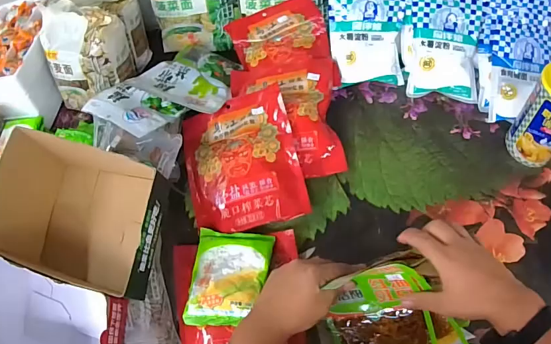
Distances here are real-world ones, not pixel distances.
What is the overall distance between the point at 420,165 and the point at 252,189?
0.30m

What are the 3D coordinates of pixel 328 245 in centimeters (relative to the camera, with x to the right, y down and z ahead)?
(8.0, 11.4, 62.8)

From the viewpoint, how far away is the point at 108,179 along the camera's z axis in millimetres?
632

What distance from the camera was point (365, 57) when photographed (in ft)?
2.50

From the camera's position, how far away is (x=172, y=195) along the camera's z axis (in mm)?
721

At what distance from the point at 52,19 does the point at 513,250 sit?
0.97 m

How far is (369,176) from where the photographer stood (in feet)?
2.24

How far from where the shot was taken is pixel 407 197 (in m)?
0.65

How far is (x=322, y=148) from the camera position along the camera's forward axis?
695 millimetres

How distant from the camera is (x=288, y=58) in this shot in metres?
0.77

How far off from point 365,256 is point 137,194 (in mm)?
369

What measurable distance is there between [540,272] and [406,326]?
0.29 meters

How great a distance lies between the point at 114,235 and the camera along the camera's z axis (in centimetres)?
60.2

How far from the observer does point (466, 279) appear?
39.4cm

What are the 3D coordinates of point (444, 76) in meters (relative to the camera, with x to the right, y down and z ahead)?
(0.328, -0.195, 0.748)

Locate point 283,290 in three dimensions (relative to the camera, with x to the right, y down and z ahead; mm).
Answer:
(6, 135, 456)
